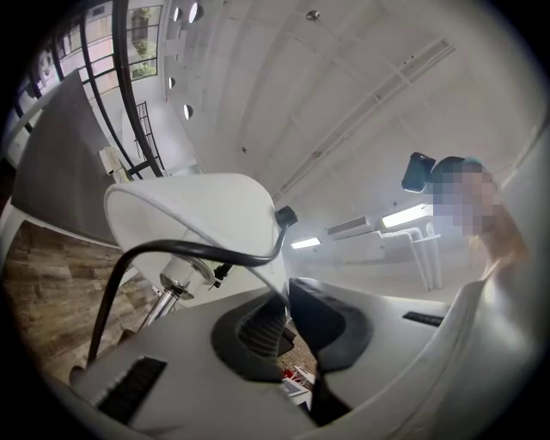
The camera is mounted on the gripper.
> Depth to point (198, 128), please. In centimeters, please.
Around 437.4 centimeters.
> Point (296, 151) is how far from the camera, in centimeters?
Around 287.2 centimeters.
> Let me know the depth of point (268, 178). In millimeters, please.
Around 4132 millimeters.
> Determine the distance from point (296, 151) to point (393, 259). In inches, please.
Around 122.0 inches.
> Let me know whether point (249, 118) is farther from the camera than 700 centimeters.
No.
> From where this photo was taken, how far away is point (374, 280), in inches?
Around 93.9 inches.
